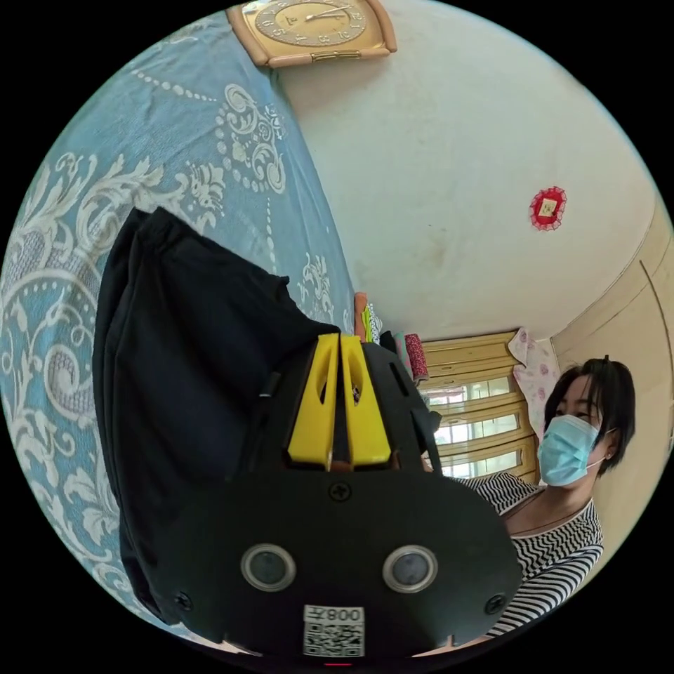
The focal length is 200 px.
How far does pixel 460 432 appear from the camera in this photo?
1575 millimetres

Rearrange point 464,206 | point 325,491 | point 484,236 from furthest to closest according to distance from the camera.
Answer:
point 484,236, point 464,206, point 325,491

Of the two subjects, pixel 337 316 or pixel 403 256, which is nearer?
pixel 337 316

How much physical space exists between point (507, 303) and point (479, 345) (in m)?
0.614

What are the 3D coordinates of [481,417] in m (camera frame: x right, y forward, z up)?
(1.398, 1.552, -0.719)

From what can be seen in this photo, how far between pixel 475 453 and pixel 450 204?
201.4 centimetres

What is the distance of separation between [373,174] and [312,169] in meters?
0.230

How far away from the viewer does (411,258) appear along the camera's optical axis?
945 mm

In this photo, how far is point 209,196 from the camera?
0.151 metres

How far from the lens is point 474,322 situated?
158.3 cm

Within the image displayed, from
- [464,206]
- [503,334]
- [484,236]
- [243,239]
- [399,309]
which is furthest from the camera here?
[503,334]

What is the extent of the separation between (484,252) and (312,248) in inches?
38.72

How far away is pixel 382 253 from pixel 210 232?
90.8 centimetres

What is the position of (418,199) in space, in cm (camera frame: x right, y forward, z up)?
(32.5, 63.6, 58.3)

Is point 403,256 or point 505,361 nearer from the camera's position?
point 403,256

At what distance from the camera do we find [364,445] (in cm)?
6.5

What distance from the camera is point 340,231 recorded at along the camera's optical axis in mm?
797

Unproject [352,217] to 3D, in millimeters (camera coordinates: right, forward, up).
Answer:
(60, 731, 531)

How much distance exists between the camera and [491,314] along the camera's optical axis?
56.37 inches

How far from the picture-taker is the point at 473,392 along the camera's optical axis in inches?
65.58

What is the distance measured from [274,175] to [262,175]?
56mm

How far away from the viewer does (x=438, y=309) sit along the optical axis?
55.13 inches

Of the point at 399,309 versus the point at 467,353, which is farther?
the point at 467,353
